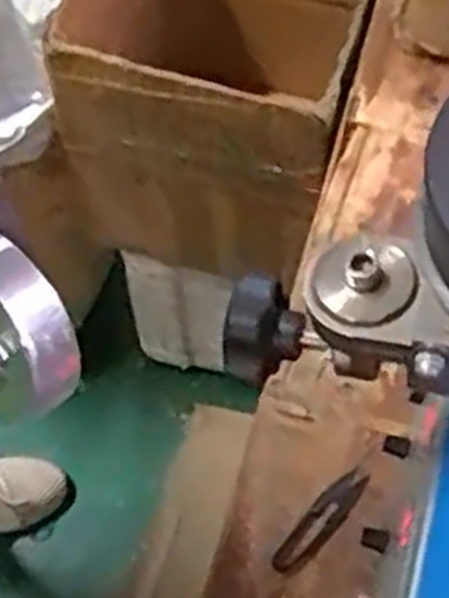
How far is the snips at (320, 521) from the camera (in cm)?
73.0
